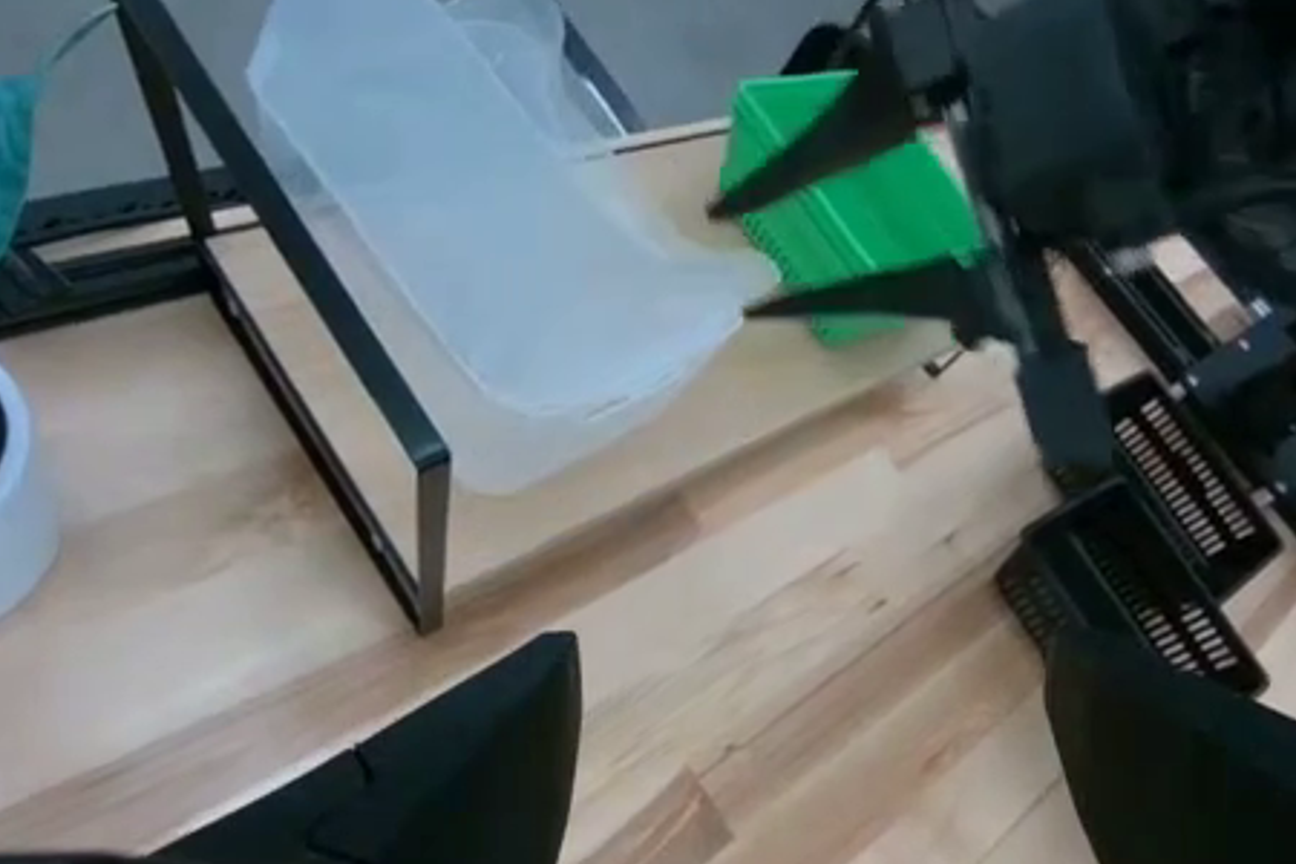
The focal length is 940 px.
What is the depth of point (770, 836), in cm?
44.4
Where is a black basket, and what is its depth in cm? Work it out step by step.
Position in the image: (1185, 476)
Edge pixels: (1116, 386), (1253, 575)
Span in the image = sqrt((1253 - 1116)^2 + (575 - 386)^2) = 233 px
Physical span: about 16.2 cm
Distance = focal length * physical span / span in the image = 940 * 16.2 / 233 = 65.4 cm
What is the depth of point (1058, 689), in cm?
10.4
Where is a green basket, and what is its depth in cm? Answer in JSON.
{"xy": [882, 217], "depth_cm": 59.7}
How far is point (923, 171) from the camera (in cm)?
56.9
